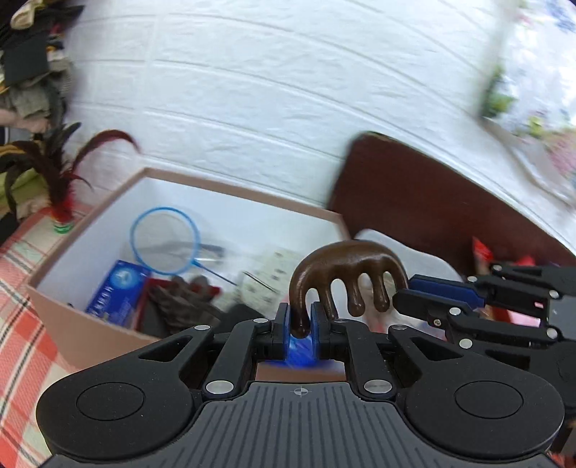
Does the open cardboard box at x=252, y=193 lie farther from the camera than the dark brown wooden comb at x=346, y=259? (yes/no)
yes
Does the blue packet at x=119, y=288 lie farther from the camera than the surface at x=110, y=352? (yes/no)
yes
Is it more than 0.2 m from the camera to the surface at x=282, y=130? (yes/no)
yes
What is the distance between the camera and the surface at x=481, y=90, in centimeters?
29.2 cm
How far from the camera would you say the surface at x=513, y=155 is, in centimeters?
34.0 cm
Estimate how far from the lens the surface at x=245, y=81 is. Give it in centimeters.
30.8 cm
